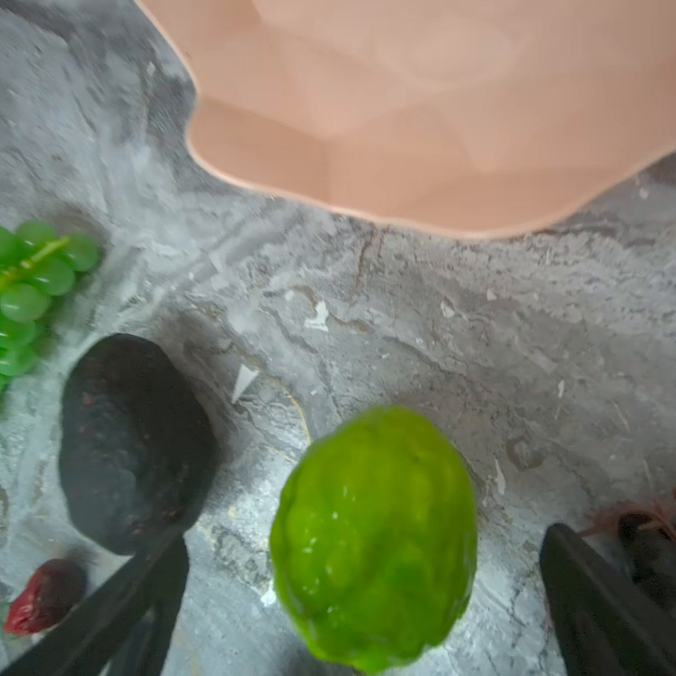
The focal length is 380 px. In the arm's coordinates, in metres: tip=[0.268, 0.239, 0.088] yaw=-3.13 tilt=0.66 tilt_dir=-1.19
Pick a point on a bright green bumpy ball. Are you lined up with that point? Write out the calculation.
Bright green bumpy ball: at (373, 533)
Where the gripper would land, going straight down: (362, 538)
Gap right in the picture ≈ 0.003 m
Gap up in the picture ≈ 0.000 m
Picture right, in the arm's axes = (cos(yaw), sin(yaw)) = (cos(-3.13), sin(-3.13)) = (-1.000, -0.012)
Picture up, in the arm's axes = (-sin(yaw), cos(yaw)) = (0.012, -1.000)
Move = gap right · picture right + gap up · picture up = 0.003 · (-1.000, -0.012) + 0.000 · (0.012, -1.000) = (-0.003, 0.000) m
Target = tip + move = (0.268, 0.239) + (-0.003, 0.000) = (0.265, 0.239) m
Distance to move = √((-0.003)² + 0.000²) = 0.003 m
Lined up (within 0.02 m)? 0.003 < 0.02, so yes
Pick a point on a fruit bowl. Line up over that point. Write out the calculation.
Fruit bowl: at (456, 118)
Where the gripper would land, going straight down: (362, 538)
Gap right in the picture ≈ 0.029 m
Gap up in the picture ≈ 0.144 m
Picture right, in the arm's axes = (cos(yaw), sin(yaw)) = (cos(-3.13), sin(-3.13)) = (-1.000, -0.012)
Picture up, in the arm's axes = (-sin(yaw), cos(yaw)) = (0.012, -1.000)
Move = gap right · picture right + gap up · picture up = 0.029 · (-1.000, -0.012) + 0.144 · (0.012, -1.000) = (-0.027, -0.144) m
Target = tip + move = (0.268, 0.239) + (-0.027, -0.144) = (0.241, 0.095) m
Distance to move = √((-0.027)² + (-0.144)²) = 0.147 m
Lined up before moving (within 0.02 m)? 0.147 ≥ 0.02, so no
